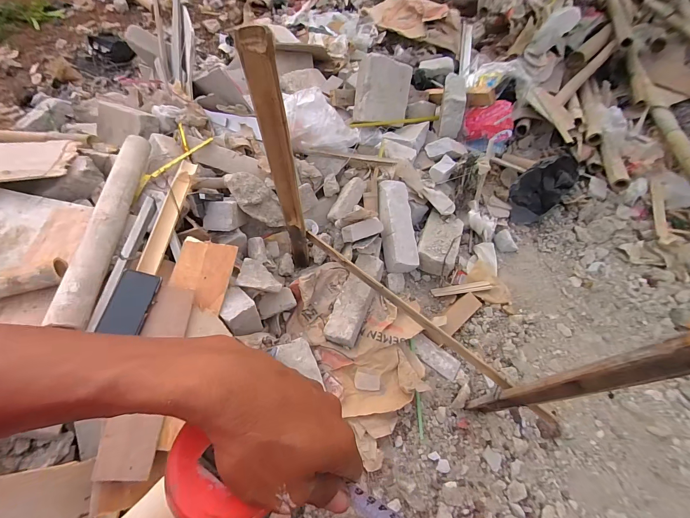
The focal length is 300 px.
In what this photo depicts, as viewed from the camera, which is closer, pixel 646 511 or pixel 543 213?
pixel 646 511

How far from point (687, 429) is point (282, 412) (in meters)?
1.093

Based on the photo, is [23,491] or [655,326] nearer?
[23,491]

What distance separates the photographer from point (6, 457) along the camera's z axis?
55.5 centimetres

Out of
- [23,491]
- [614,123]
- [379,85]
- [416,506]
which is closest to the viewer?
[23,491]

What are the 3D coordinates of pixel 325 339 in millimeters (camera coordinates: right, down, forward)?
(-50, 210, 778)

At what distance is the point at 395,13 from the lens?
161.3 cm

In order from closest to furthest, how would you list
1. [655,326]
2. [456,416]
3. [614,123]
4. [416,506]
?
[416,506] < [456,416] < [655,326] < [614,123]

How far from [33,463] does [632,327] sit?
4.855ft

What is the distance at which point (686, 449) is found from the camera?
0.718 metres

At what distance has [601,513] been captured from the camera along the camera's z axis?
2.199 ft

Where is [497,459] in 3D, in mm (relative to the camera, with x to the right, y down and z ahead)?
(362, 475, 705)

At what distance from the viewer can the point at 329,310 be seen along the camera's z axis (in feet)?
2.712

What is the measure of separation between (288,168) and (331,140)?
0.438 meters

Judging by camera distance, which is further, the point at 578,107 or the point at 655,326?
the point at 578,107

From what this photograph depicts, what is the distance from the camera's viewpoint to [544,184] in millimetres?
1162

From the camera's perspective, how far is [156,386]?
14.7 cm

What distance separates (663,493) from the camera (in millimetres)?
682

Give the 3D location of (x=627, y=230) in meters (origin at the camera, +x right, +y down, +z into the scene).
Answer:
(1.075, -0.108, 1.132)

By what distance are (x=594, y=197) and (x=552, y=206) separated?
0.255 meters

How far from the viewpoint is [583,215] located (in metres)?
1.197

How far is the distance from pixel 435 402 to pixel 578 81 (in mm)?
1925

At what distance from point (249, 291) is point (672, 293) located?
4.247ft
